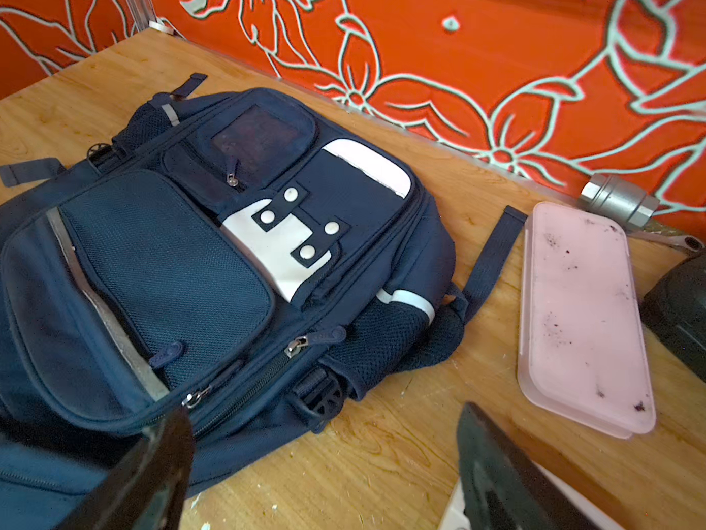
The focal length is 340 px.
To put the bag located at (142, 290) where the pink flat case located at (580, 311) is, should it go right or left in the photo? right
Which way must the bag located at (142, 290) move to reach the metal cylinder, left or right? right
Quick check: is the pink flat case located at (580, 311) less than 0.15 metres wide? yes
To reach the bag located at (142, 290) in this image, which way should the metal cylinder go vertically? down
